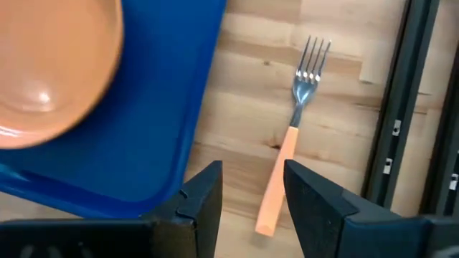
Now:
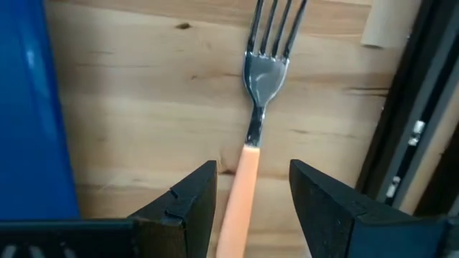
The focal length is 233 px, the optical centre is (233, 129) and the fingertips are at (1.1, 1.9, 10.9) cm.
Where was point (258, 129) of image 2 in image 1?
[298, 115]
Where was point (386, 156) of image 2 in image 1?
[380, 146]
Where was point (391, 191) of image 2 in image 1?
[387, 169]
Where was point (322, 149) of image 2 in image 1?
[338, 140]
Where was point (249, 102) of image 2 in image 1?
[294, 103]
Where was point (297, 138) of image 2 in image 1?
[322, 130]
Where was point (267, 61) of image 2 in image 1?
[307, 79]
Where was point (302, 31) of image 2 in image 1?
[326, 69]
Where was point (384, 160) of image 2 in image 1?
[378, 151]
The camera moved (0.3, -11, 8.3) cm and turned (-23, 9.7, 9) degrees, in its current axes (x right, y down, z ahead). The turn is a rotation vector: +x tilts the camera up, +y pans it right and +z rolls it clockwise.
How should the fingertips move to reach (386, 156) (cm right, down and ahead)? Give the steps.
Match in image 1: (380, 146)
Lens distortion: small
Corrected for the turn = (380, 146) rotated by (23, -9.7, -9) degrees = (331, 32)
Parallax in y = 32 - 156 = -124 px
Pixels from centre = 32 - 129 = -97 px
Depth = (focal length * move down - pixels from centre * move ahead) / parallax = (233 * (-11) - (-97) * 8.3) / (-124) = (-2563 - (-805.1)) / (-124) = -1757.9 / (-124) = 14.2 cm
Right of the camera = (x - centre x) * depth / focal length = (386 - 233) * 14.2 / 233 = 9.3 cm
Down from the camera = (y - centre y) * depth / focal length = (156 - 129) * 14.2 / 233 = 1.6 cm
From the fingertips = (right, down, depth) - fingertips = (9.3, 1.6, 14.2) - (1.1, 1.9, 10.9) = (8.2, -0.3, 3.3) cm
Would the fingertips close on that exact spot? no
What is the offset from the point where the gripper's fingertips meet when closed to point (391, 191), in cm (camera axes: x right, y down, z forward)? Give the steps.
Match in image 1: (387, 169)
Lens distortion: small
Corrected for the turn = (387, 169) rotated by (23, -9.7, -9) degrees = (336, 54)
Parallax in y = 54 - 191 = -137 px
Pixels from centre = 54 - 129 = -75 px
Depth = (focal length * move down - pixels from centre * move ahead) / parallax = (233 * (-11) - (-75) * 8.3) / (-137) = (-2563 - (-622.5)) / (-137) = -1940.5 / (-137) = 14.2 cm
Right of the camera = (x - centre x) * depth / focal length = (391 - 233) * 14.2 / 233 = 9.6 cm
Down from the camera = (y - centre y) * depth / focal length = (191 - 129) * 14.2 / 233 = 3.8 cm
From the fingertips = (right, down, depth) - fingertips = (9.6, 3.8, 14.2) - (1.1, 1.9, 10.9) = (8.5, 1.9, 3.3) cm
Would the fingertips close on that exact spot? no
